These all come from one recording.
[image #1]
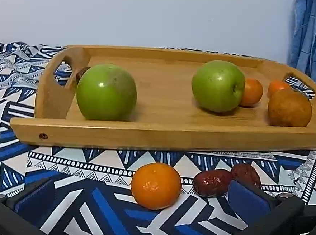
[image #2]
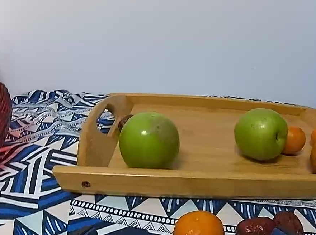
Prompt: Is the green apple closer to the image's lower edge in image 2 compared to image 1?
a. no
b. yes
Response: b.

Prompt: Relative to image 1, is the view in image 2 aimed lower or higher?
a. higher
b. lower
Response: a.

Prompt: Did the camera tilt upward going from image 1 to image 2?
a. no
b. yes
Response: b.

